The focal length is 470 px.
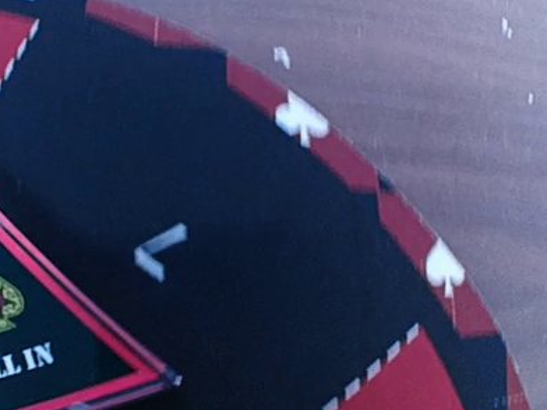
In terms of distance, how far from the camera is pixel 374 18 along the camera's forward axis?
15.9 cm

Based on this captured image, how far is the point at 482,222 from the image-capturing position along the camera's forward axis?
144mm

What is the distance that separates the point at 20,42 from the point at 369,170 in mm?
107

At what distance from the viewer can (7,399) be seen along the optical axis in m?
0.090

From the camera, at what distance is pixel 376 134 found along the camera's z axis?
0.465 ft

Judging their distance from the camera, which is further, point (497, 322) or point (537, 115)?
point (537, 115)

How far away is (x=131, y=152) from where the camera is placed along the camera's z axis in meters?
0.116

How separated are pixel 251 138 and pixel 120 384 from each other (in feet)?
0.233

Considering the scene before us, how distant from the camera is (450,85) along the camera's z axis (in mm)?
159

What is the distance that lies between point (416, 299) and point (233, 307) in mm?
52

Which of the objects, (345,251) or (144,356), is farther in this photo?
(345,251)

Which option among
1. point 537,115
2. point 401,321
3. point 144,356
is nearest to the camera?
point 144,356

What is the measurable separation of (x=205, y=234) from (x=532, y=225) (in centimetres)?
11.4

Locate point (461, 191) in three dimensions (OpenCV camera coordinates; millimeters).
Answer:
(61, -4, 145)

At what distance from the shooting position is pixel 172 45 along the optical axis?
130 millimetres

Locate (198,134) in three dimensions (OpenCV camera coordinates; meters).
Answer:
(-0.020, -0.019, 0.123)

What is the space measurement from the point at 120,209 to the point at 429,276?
0.282 feet

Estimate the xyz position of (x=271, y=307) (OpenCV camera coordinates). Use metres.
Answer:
(0.000, 0.025, 0.114)

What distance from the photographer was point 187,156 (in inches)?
4.73

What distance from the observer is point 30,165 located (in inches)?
4.24

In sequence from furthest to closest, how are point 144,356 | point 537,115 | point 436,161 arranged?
point 537,115 → point 436,161 → point 144,356
